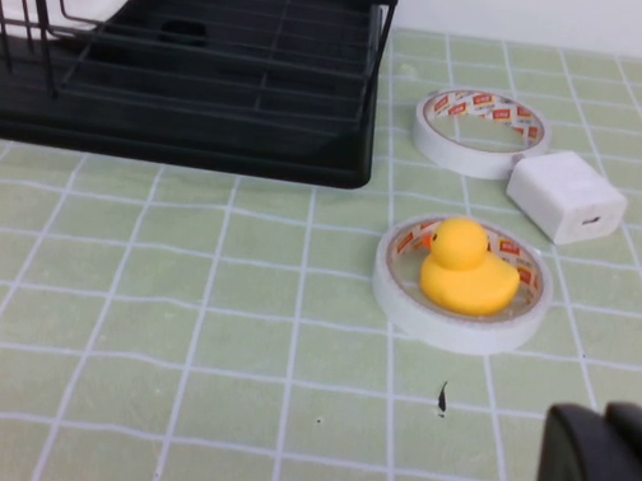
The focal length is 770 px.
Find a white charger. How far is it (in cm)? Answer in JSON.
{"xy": [566, 196], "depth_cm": 45.6}
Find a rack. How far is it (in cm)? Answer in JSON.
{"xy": [205, 73], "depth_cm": 52.8}
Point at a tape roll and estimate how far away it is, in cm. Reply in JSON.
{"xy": [479, 129], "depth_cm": 56.3}
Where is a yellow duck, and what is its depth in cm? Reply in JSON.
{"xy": [466, 269], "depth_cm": 40.6}
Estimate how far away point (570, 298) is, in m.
0.434
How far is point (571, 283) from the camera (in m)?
0.444
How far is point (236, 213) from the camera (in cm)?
46.2
